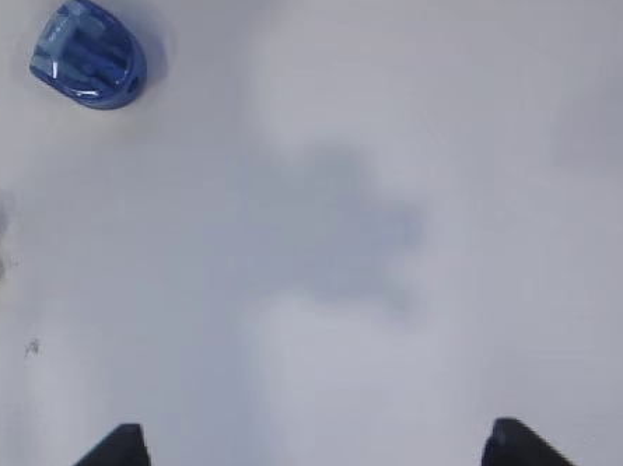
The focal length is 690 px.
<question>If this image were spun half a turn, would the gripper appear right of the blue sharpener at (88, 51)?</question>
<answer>No</answer>
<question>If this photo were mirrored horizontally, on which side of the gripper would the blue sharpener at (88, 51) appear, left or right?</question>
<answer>Right</answer>
